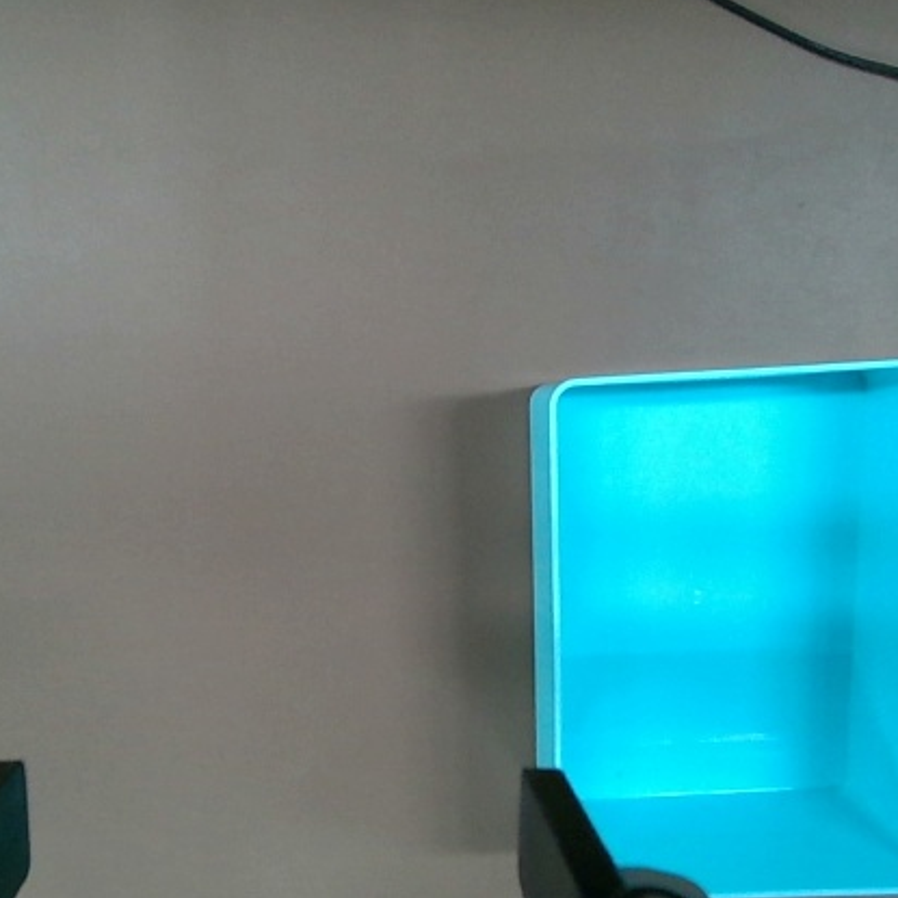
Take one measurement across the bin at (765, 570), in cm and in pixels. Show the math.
Real span ≈ 32.3 cm
Endpoints: (762, 369), (771, 897)
Span in pixels = √((771 − 762)² + (897 − 369)²) = 528 px
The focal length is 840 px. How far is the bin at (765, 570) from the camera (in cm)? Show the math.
Distance = focal length × real span / span in pixels = 840 × 32.3 / 528 = 51.4 cm
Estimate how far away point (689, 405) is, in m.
0.548
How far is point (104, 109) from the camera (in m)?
0.523
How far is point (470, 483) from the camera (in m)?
0.559
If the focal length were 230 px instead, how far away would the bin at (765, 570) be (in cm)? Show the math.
Distance = focal length × real span / span in pixels = 230 × 32.3 / 528 = 14.1 cm
